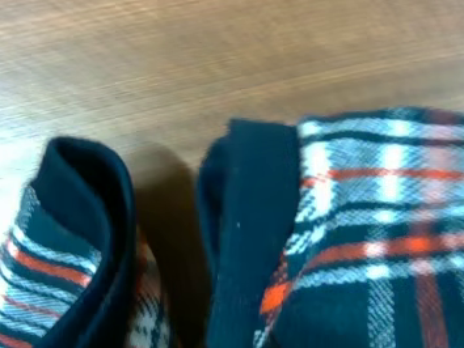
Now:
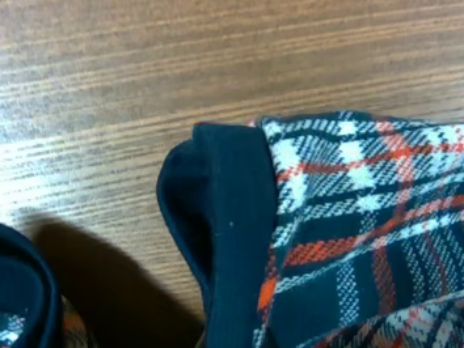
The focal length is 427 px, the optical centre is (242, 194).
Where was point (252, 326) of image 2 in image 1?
on the gripper
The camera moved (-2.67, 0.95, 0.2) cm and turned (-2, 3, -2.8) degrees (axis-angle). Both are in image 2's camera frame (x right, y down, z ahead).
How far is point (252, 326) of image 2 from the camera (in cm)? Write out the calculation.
Same point in image 1: it moves with the camera, so can't triangulate
Depth by eye ≈ 8.2 cm
